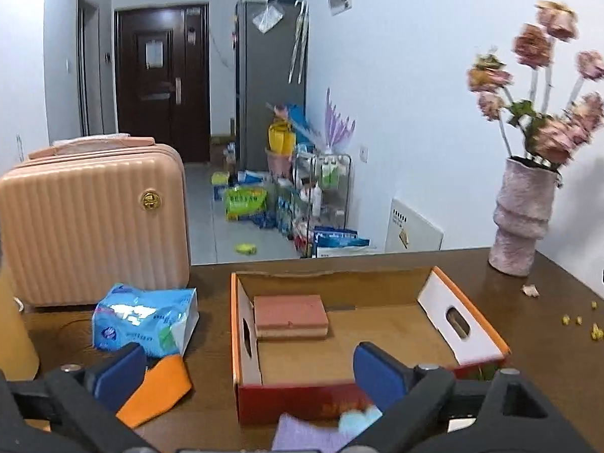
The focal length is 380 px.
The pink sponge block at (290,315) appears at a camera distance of 51 centimeters.
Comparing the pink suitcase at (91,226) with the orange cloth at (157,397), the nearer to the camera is the orange cloth.
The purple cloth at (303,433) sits 31 centimeters from the camera.
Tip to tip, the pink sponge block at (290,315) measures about 10 centimeters.
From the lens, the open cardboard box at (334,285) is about 55 centimeters away.
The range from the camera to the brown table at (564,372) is 40 centimeters.
